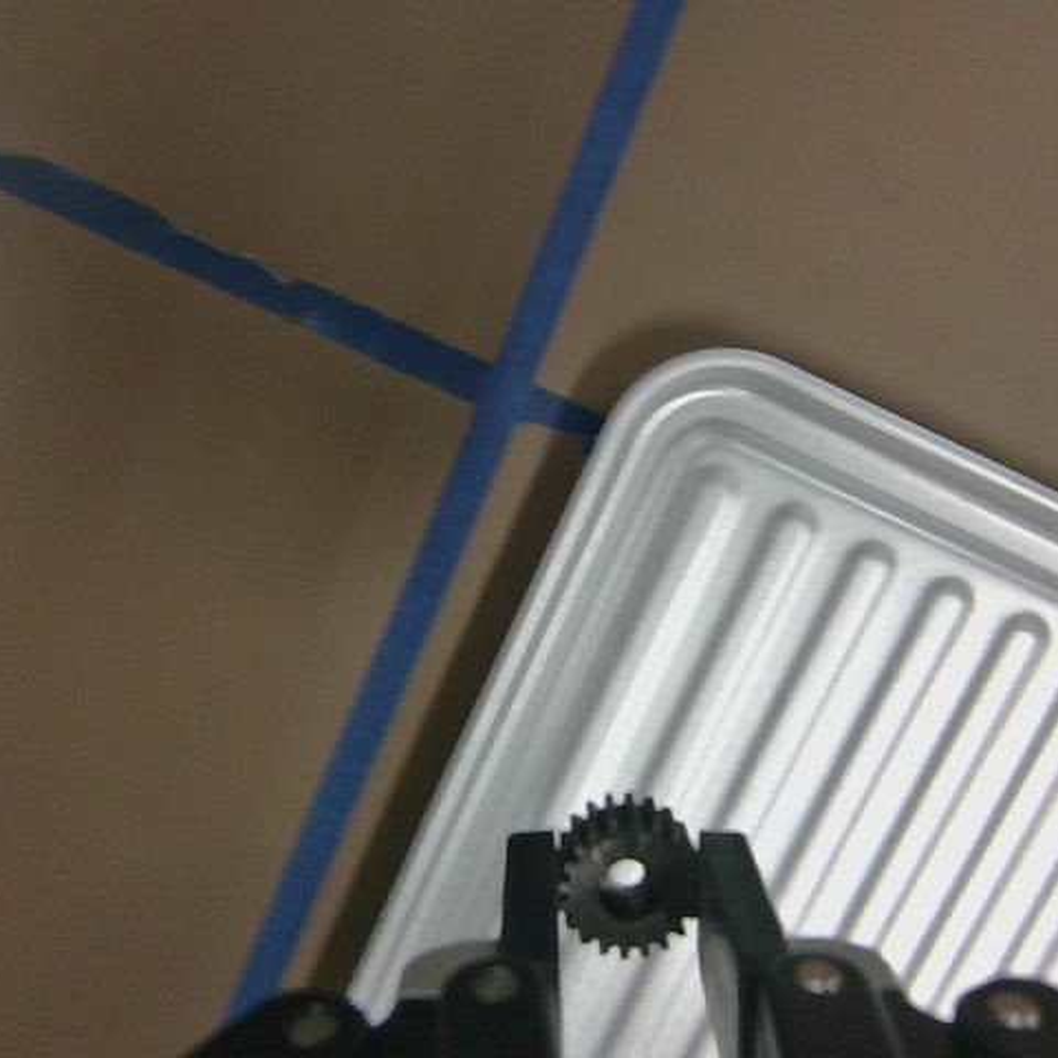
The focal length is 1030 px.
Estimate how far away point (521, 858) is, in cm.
14.8
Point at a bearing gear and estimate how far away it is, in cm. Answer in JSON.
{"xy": [627, 891], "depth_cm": 15.6}
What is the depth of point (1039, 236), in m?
0.227
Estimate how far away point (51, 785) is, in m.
0.244
